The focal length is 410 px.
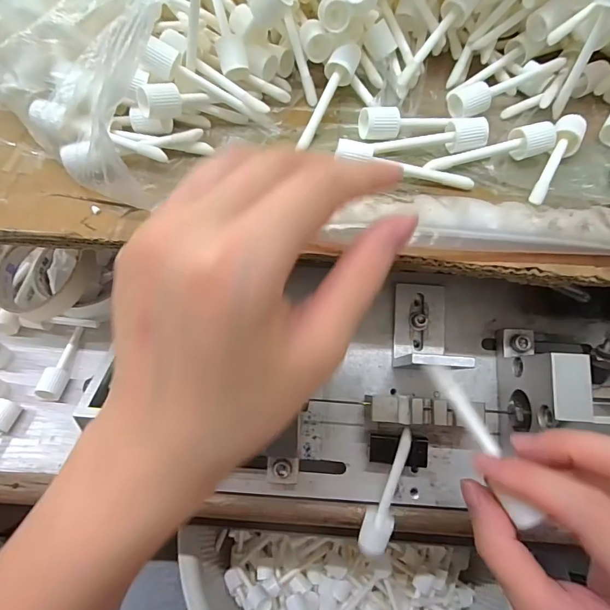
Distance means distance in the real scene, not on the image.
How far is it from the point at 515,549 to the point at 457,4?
31.7cm

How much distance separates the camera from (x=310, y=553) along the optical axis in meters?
0.45

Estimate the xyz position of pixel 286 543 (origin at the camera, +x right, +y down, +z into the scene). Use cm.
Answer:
(-2.1, 26.5, 45.4)

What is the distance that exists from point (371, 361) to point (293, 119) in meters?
0.17

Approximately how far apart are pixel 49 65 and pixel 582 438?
13.33 inches

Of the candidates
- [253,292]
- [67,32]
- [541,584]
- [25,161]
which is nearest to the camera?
[253,292]

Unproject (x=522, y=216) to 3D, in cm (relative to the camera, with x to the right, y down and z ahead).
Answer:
(11.3, -4.6, 21.3)

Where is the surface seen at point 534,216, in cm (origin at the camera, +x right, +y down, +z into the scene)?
(11.9, -4.6, 21.3)

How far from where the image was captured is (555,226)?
0.21m

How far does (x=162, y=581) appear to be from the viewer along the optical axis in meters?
0.43

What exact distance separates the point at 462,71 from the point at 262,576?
0.51m

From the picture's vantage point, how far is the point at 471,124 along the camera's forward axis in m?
0.24

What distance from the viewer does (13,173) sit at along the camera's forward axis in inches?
10.21

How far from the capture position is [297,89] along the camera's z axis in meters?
0.28

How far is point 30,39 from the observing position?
233 millimetres

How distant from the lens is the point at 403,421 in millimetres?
255

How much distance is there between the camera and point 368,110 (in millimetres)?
239

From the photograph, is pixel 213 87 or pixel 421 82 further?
pixel 421 82

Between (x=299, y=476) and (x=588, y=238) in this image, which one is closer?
(x=588, y=238)

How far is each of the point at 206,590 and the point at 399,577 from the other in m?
0.20

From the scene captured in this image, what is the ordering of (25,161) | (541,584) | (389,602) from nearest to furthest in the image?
(541,584) < (25,161) < (389,602)

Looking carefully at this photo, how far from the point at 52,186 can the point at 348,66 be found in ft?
0.66
